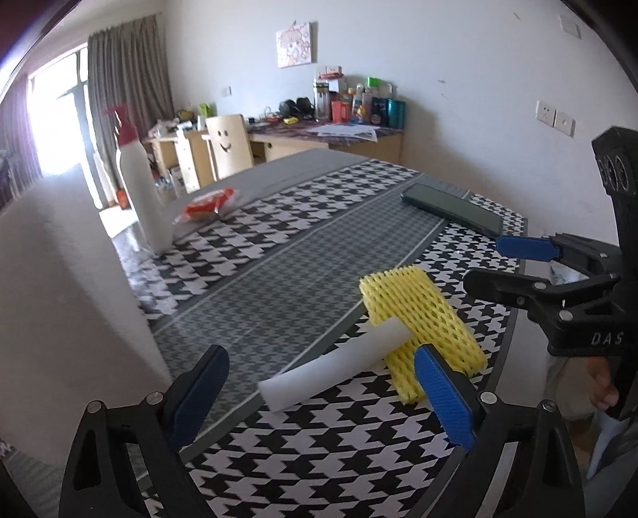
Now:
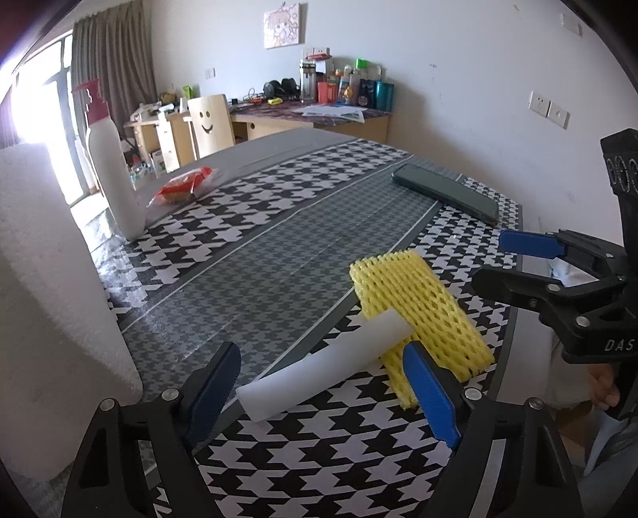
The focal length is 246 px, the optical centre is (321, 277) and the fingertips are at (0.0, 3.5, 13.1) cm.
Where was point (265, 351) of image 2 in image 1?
[284, 352]
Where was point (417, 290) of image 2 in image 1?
[418, 301]
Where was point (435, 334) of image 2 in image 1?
[434, 339]
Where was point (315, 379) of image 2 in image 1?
[325, 376]
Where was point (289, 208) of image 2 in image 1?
[306, 228]
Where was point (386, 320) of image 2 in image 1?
[390, 327]
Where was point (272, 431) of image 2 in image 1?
[287, 420]
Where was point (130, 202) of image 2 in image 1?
[159, 220]
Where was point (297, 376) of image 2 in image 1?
[310, 373]
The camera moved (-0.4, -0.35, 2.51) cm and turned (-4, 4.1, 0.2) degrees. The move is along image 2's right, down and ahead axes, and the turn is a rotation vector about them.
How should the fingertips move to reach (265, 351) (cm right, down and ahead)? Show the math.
Same point in image 1: (284, 352)
Lens distortion: small
With the camera's turn undone = (284, 352) rotated by (4, -4.1, -0.2) degrees = (267, 335)
Shift in y = 335 - 351 = -16 px
Pixels from centre = 335 - 277 = 58 px
Depth = (focal length * move down - pixels from centre * move ahead) / shift = (246 * (-0.35) - 58 * 2.51) / (-16) = (-86.1 - 145.58) / (-16) = -231.68 / (-16) = 14.5 cm
Right of the camera: about -3.4 cm
Down from the camera: about 4.6 cm
Offset = (right, down, depth) - fingertips = (-3.4, 4.6, 14.5) - (0.0, 3.5, 13.1) = (-3.4, 1.1, 1.4) cm
Would closing now pinch that exact spot? maybe
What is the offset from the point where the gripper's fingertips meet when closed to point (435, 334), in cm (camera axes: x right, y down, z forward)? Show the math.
Same point in image 1: (434, 339)
Lens distortion: significant, but it mostly cancels in the depth
With the camera's turn undone = (434, 339) rotated by (4, -4.1, -0.2) degrees = (412, 319)
Shift in x = 412 - 435 = -23 px
Pixels from centre = 412 - 321 = 91 px
Depth = (focal length * move right - pixels from centre * move ahead) / shift = (246 * (-0.4) - 91 * 2.51) / (-23) = (-98.4 - 228.41) / (-23) = -326.81 / (-23) = 14.2 cm
Right of the camera: about 7.3 cm
Down from the camera: about 3.6 cm
Offset = (right, down, depth) - fingertips = (7.3, 3.6, 14.2) - (0.0, 3.5, 13.1) = (7.3, 0.1, 1.1) cm
Would closing now pinch that exact spot? no
